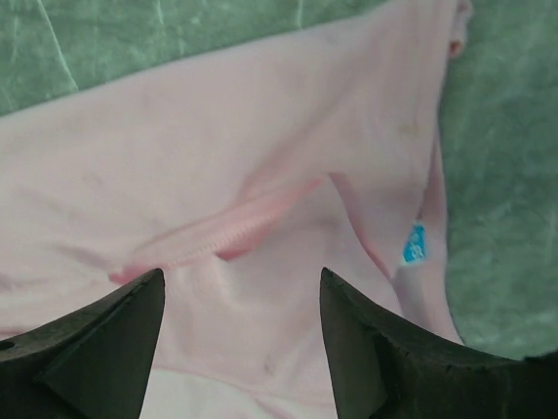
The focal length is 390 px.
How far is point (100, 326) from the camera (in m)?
0.090
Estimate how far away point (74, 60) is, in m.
0.217
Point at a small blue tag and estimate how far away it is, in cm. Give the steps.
Pixel: (416, 254)
Edge pixels: (414, 224), (414, 264)
Apparent size = 264 - 224 = 40 px
Physical size ~ 2.3 cm
Distance = focal length * physical size / apparent size = 390 * 2.3 / 40 = 22.4 cm
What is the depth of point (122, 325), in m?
0.102
